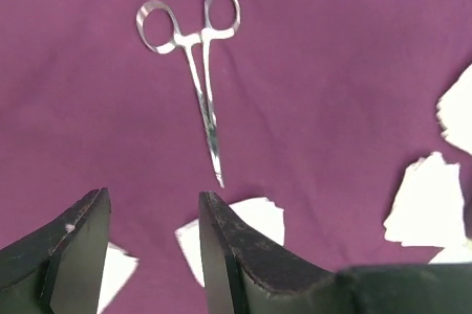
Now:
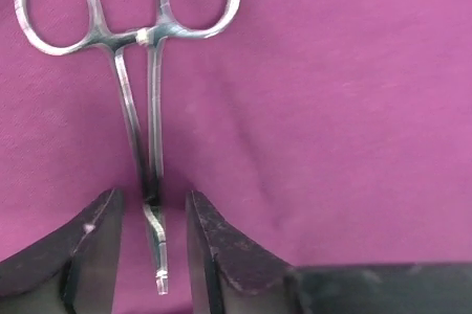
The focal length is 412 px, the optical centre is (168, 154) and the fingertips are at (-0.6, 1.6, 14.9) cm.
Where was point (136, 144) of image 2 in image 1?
[202, 104]
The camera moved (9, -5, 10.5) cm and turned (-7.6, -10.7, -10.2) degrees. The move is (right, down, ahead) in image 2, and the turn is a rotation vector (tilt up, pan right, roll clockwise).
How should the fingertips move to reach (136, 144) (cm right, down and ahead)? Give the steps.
In image 1: (202, 104)
Lens distortion: small
Without the rotation = (202, 104) rotated by (7.6, 10.7, 10.2) degrees = (297, 59)
Parallax in x = 297 - 136 = 161 px
Pixels from centre = 297 - 168 = 129 px
Depth = (focal length · move right - pixels from centre · move ahead) / parallax = (412 · 9 - 129 · 10.5) / 161 = (3708 - 1354.5) / 161 = 2353.5 / 161 = 14.6 cm
Right of the camera = (x - centre x) · depth / focal length = (136 - 168) · 14.6 / 412 = -1.1 cm
Down from the camera = (y - centre y) · depth / focal length = (144 - 154) · 14.6 / 412 = -0.4 cm
Offset = (right, down, depth) - fingertips = (-1.1, -0.4, 14.6) - (-0.6, 1.6, 14.9) = (-0.5, -2.0, -0.3) cm
Between the fingers? maybe
